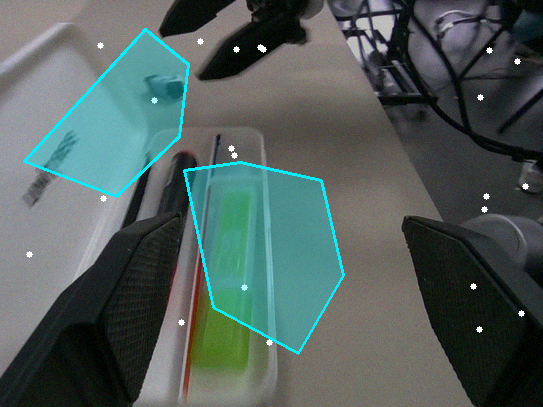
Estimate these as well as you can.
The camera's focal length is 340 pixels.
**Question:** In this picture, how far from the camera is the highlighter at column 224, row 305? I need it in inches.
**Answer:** 6.2 in

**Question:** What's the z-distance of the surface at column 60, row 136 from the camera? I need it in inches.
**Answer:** 6.7 in

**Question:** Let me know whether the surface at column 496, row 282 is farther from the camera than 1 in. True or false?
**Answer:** true

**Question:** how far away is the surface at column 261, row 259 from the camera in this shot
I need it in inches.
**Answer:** 7.4 in

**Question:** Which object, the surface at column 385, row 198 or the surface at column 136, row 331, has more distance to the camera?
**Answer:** the surface at column 385, row 198

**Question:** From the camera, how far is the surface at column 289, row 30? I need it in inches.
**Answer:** 9.0 in

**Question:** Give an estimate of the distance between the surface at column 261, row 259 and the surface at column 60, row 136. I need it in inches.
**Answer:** 4.9 in

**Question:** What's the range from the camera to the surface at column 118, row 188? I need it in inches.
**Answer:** 8.1 in

